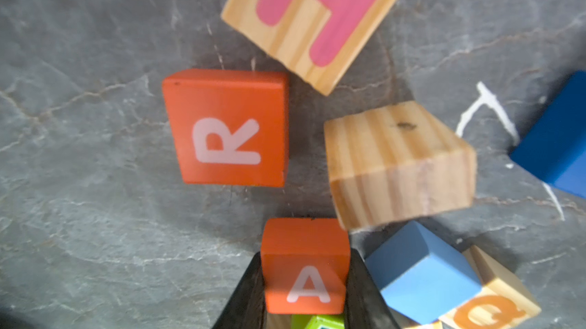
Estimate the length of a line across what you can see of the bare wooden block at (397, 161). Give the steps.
Actual size ≈ 2.9 cm
Opposite edges: (329, 175), (472, 147)
Size in pixels = √((472 − 329)² + (175 − 147)²) = 146 px
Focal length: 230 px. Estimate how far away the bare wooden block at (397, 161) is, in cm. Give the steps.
Distance from the camera = focal length × actual size / size in pixels = 230 × 2.9 / 146 = 4.6 cm
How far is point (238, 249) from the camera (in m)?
0.099
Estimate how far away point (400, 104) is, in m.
0.070
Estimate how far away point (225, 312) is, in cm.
6.4
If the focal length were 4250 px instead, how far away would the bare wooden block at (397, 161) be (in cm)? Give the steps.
Distance from the camera = focal length × actual size / size in pixels = 4250 × 2.9 / 146 = 84.4 cm
